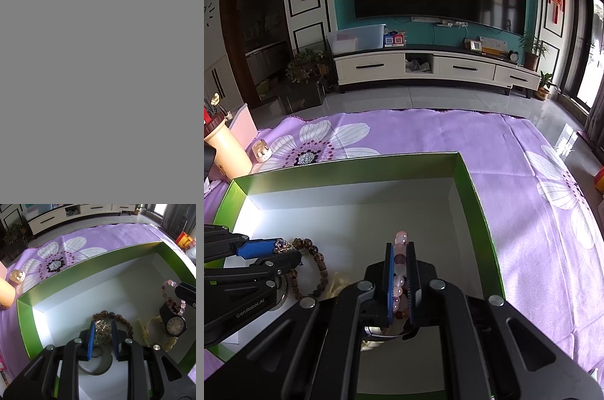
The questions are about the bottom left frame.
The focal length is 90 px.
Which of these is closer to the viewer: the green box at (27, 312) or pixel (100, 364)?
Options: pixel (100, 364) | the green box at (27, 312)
the green box at (27, 312)
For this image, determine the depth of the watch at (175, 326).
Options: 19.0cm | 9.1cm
9.1cm
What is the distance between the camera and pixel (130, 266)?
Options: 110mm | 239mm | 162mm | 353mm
162mm
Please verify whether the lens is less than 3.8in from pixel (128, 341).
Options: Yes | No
Yes
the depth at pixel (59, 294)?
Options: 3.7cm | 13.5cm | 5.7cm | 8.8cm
13.5cm
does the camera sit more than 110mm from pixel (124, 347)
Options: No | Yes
No
